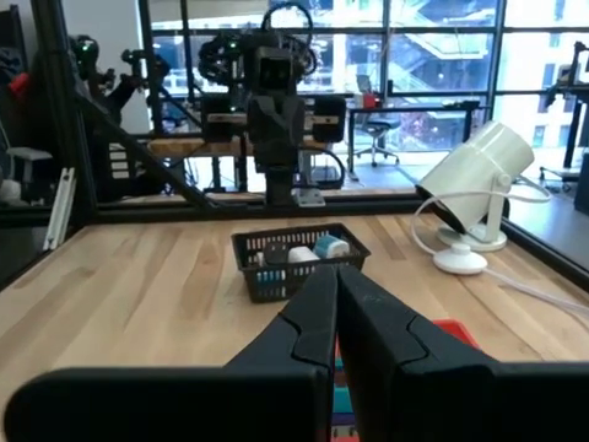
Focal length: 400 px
the spot at pixel (260, 323) depth (from camera): 0.43 metres
the spot at pixel (335, 255) z distance from camera: 0.49 metres
camera range to the spot at pixel (473, 44): 4.00 metres
estimated 3D distance, the spot at pixel (459, 118) to the spot at pixel (504, 101): 0.49 metres
the spot at pixel (174, 129) camera range: 2.00 metres
true distance the spot at pixel (230, 241) to the spot at pixel (473, 44): 4.28 metres
closest between the spot at pixel (459, 118) and the spot at pixel (230, 241): the spot at pixel (230, 241)
dist the spot at pixel (174, 129) to the spot at pixel (260, 323): 1.75 metres
